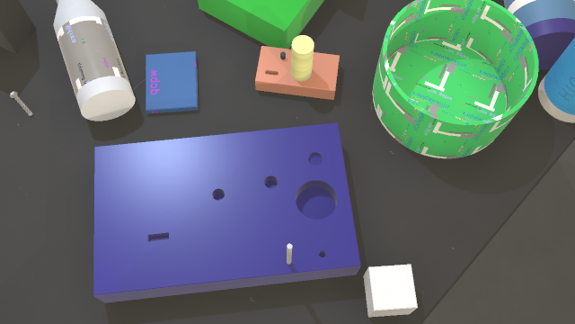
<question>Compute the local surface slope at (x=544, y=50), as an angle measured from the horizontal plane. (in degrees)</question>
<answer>90°</answer>
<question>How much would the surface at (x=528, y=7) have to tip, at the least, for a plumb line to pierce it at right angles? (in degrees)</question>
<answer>46°</answer>
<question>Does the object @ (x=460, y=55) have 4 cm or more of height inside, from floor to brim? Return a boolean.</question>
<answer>true</answer>
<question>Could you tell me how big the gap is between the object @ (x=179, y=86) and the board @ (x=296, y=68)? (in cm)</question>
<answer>6 cm</answer>
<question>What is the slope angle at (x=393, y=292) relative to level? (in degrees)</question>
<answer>0°</answer>
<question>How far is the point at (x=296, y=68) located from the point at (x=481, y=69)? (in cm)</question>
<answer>19 cm</answer>
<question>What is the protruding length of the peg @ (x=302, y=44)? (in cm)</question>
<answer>5 cm</answer>
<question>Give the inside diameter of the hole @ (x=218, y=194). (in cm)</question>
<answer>1 cm</answer>
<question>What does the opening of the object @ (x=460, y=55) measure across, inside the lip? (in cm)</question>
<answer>13 cm</answer>
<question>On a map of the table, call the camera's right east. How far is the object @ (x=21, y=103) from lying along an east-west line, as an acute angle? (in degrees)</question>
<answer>47°</answer>
